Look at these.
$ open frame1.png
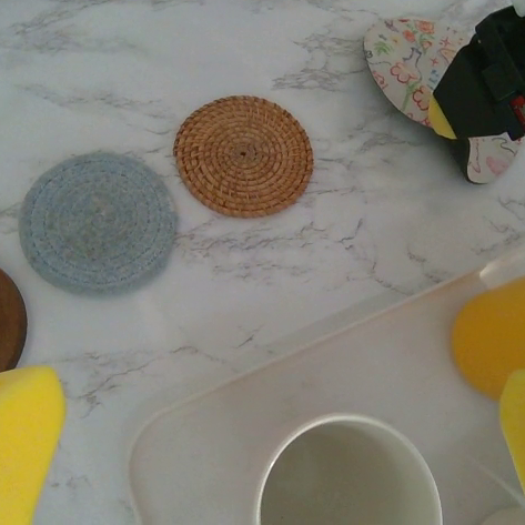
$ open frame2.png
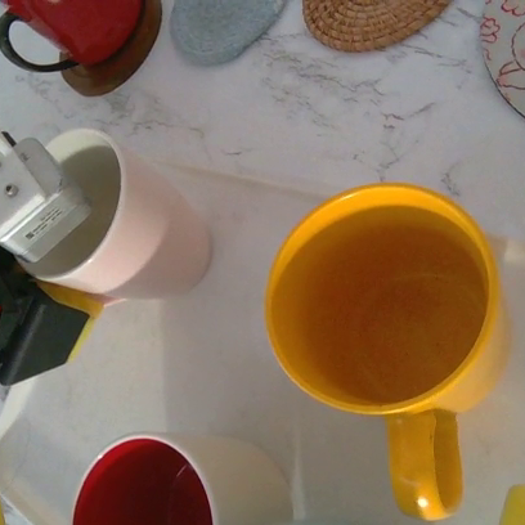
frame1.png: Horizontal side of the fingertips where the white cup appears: right
